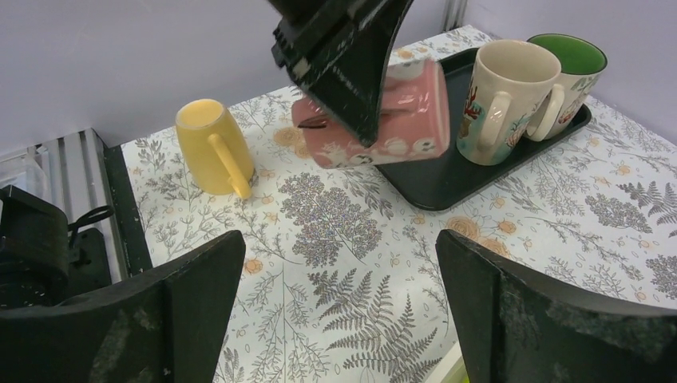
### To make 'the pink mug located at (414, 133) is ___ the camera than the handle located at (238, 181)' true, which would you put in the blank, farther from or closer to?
closer to

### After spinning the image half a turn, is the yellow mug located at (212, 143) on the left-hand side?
no

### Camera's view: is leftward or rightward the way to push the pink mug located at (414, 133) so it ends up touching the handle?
leftward

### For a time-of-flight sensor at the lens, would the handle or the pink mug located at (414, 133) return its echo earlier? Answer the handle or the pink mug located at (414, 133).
the pink mug

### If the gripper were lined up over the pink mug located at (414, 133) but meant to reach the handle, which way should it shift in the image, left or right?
left

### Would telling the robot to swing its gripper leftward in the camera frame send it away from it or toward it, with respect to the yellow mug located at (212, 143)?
toward it

